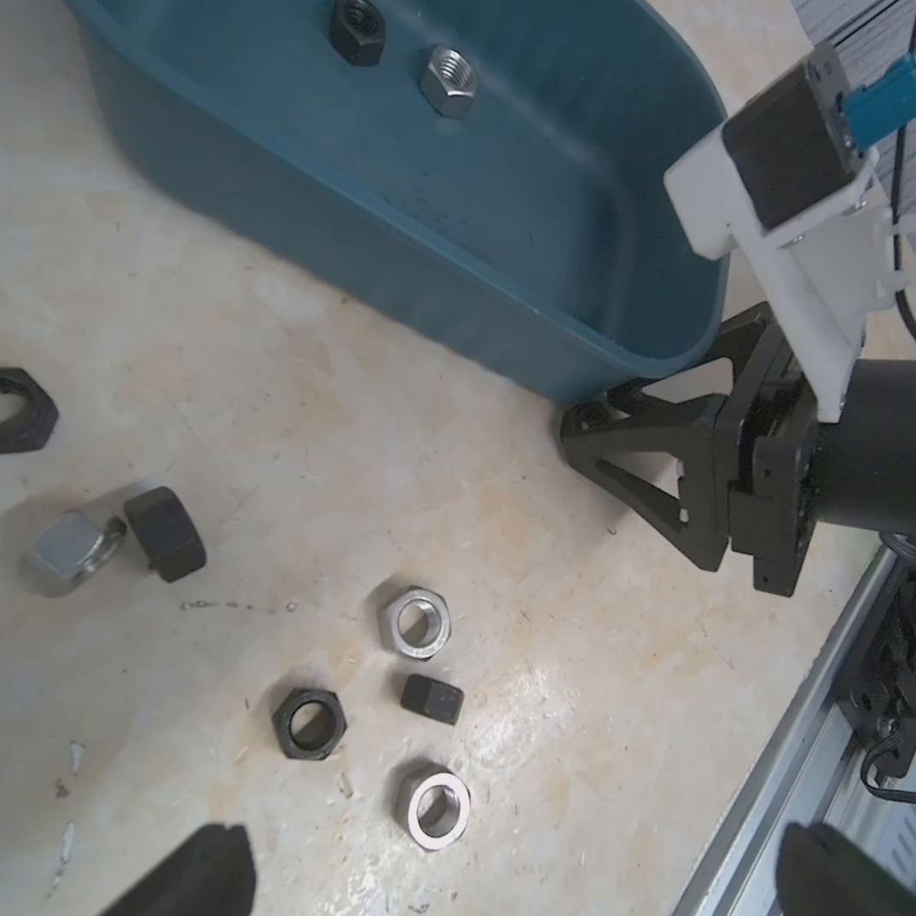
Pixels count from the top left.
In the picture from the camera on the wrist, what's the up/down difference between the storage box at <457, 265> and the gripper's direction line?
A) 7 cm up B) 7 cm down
A)
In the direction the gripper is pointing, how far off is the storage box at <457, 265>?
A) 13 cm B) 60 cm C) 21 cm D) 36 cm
A)
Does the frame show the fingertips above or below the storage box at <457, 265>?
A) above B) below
B)
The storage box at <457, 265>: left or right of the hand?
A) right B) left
B)
